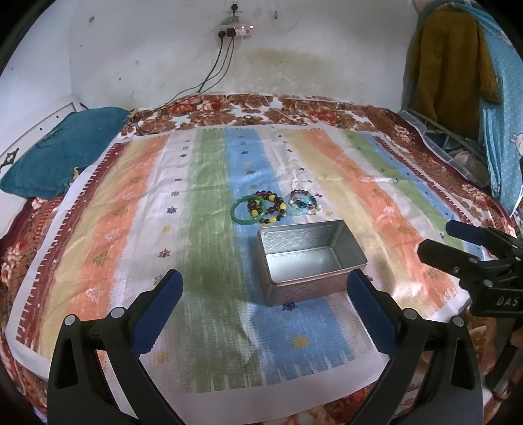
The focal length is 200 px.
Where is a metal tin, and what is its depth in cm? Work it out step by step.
Location: (307, 260)
Edges: (308, 222), (316, 297)
Size in the image = sqrt((316 - 308)^2 + (297 - 222)^2) = 75 px
Physical size: about 11.1 cm
Depth = focal length * physical size / size in the image = 200 * 11.1 / 75 = 29.6 cm
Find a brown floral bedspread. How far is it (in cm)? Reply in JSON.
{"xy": [213, 110], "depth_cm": 84.8}
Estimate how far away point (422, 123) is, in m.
0.892
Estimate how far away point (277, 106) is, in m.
0.883
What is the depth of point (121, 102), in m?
0.750
